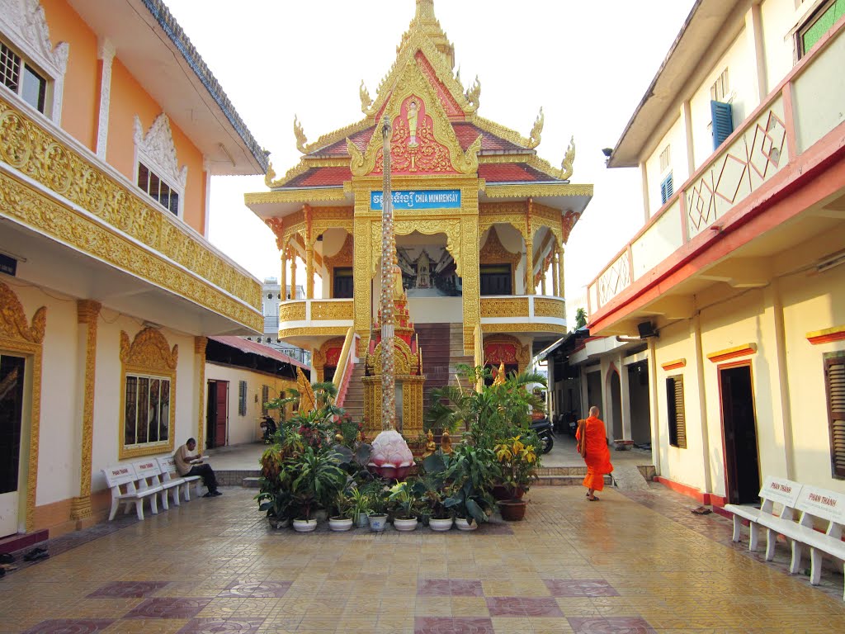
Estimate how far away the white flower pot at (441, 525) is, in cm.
703.5
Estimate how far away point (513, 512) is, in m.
7.598
